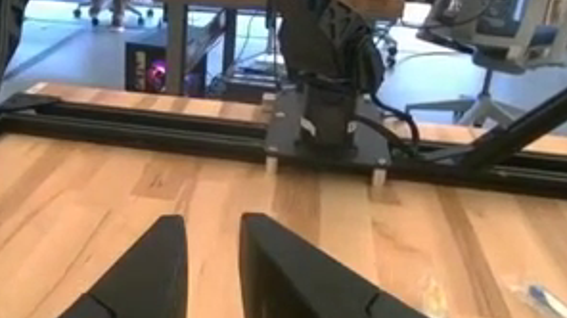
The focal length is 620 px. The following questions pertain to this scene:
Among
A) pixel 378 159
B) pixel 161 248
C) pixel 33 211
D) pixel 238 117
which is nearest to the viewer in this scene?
pixel 161 248

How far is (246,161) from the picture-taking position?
0.66 metres

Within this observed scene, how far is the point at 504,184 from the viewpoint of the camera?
0.65 m

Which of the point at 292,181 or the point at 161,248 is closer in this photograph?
the point at 161,248

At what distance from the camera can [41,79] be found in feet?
10.60

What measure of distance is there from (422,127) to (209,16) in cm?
211.2

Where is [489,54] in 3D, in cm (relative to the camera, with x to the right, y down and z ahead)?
(79.7, -41.9, 263.6)

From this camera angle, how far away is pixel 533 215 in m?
0.62

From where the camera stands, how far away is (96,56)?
12.059 feet

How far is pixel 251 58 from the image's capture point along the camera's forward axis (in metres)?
3.00

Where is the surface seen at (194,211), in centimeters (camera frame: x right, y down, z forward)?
(-8.1, 4.7, 55.4)

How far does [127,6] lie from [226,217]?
396.9 centimetres

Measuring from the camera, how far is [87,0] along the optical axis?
172.39 inches

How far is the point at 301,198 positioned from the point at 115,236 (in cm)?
18.6

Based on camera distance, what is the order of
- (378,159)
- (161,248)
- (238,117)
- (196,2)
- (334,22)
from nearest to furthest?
1. (161,248)
2. (334,22)
3. (378,159)
4. (238,117)
5. (196,2)

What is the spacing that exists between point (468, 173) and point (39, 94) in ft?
1.64

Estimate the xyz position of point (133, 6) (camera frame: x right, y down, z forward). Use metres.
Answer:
(-1.061, -1.079, 4.237)

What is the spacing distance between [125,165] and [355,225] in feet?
0.77

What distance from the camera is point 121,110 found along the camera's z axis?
2.367 ft

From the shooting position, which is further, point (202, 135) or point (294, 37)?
point (202, 135)

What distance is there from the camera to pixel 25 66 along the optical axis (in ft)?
11.18
